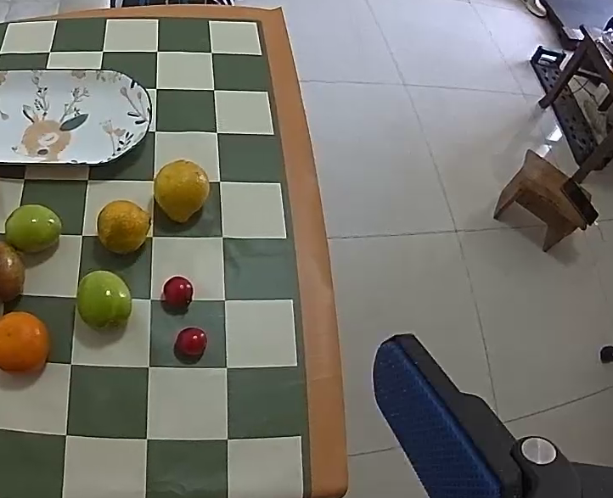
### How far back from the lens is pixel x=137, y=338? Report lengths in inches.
Roughly 21 in.

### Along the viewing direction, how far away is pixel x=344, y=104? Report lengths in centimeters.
Roughly 176 cm.

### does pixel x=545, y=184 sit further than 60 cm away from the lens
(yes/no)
Yes.

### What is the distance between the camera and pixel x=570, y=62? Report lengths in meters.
Roughly 1.88 m.

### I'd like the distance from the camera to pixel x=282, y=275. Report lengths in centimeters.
Roughly 60 cm.

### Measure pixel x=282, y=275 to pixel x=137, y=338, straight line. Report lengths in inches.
Roughly 7 in.

